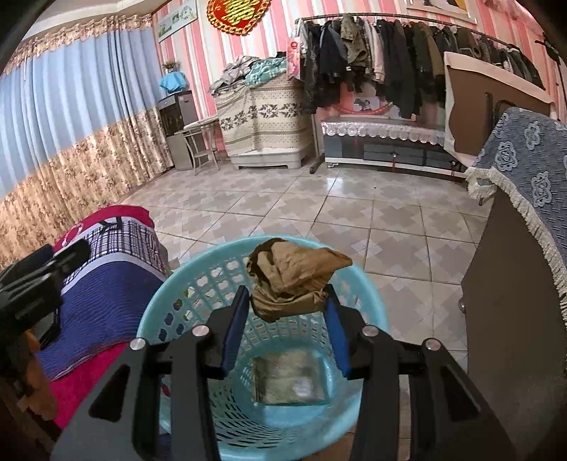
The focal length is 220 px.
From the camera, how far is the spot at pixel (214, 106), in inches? approximately 88.0 inches
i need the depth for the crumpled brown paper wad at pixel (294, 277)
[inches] approximately 4.1 inches
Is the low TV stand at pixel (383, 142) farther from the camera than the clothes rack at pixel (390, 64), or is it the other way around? the low TV stand
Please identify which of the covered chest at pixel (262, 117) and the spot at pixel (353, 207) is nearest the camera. the spot at pixel (353, 207)
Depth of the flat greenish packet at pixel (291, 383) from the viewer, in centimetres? approximately 29.7 centimetres
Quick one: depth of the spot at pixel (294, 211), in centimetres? approximately 128.8 centimetres
